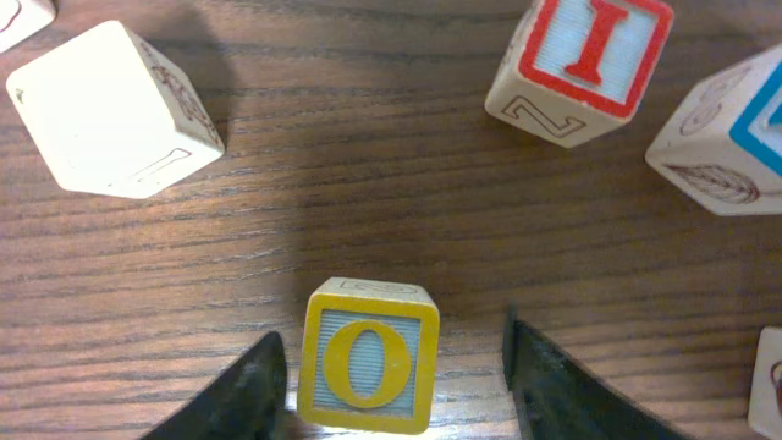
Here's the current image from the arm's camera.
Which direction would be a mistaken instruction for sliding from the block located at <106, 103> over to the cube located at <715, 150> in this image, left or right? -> left
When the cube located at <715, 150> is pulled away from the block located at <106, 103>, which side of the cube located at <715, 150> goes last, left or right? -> left
